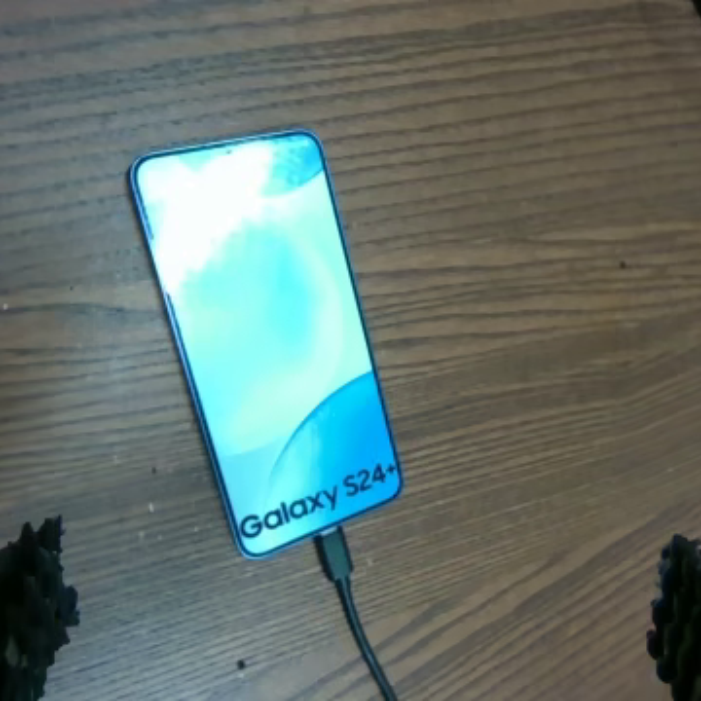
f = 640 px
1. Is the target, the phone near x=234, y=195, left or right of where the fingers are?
left
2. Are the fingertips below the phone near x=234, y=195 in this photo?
Yes.
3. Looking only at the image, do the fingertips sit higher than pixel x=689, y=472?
No.
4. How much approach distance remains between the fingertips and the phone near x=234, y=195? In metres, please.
That'd be 0.170 m.
